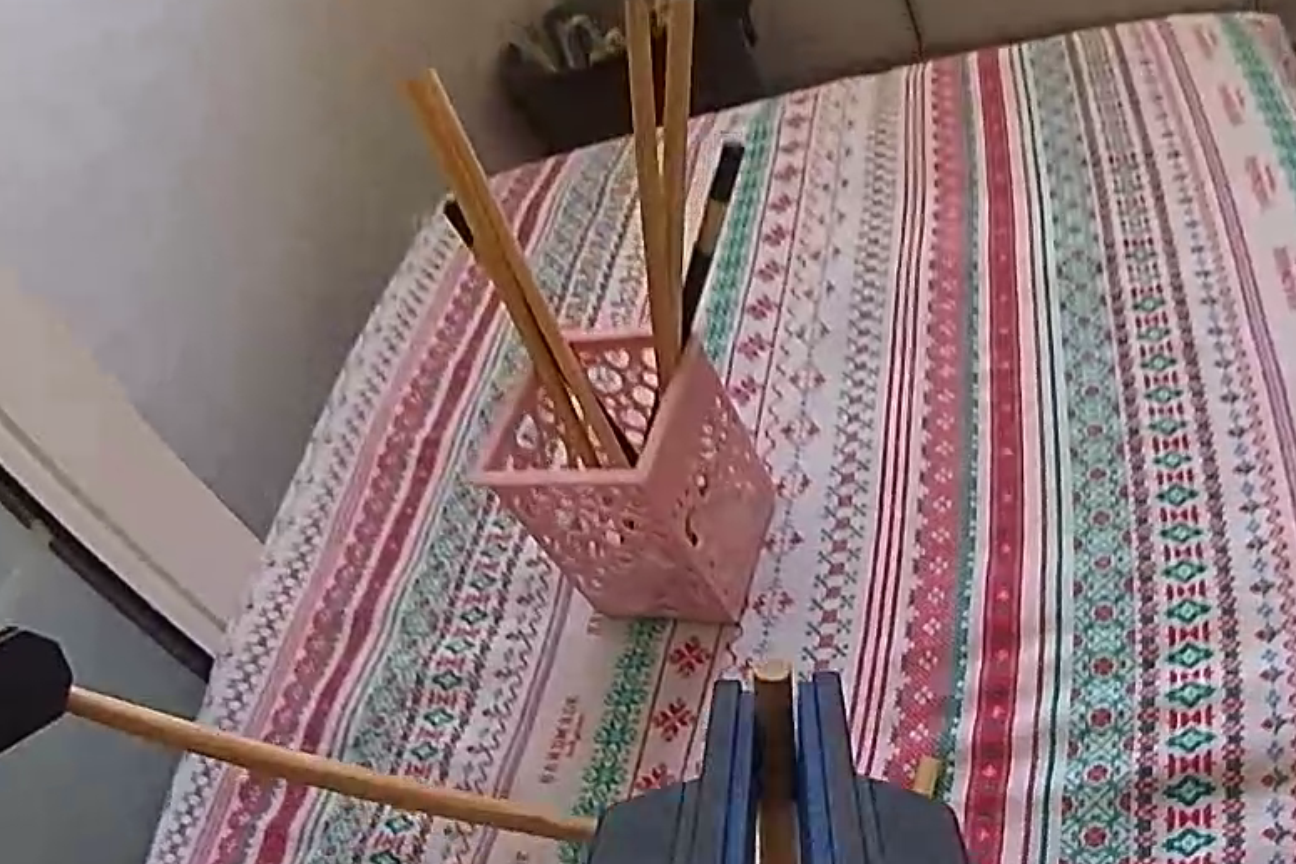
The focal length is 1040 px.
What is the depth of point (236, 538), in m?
0.534
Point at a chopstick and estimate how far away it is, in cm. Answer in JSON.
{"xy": [594, 440], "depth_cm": 40.6}
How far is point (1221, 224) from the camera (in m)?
0.459
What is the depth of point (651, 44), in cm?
33.0
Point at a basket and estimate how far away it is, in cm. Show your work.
Position in the image: (659, 538)
Opposite edges: (557, 564), (730, 406)
Size in pixels = √((730 − 557)² + (564 − 406)²) = 234 px
Real size ≈ 9.2 cm
Depth = focal length × real size ÷ size in pixels = 1040 × 9.2 ÷ 234 = 40.9 cm
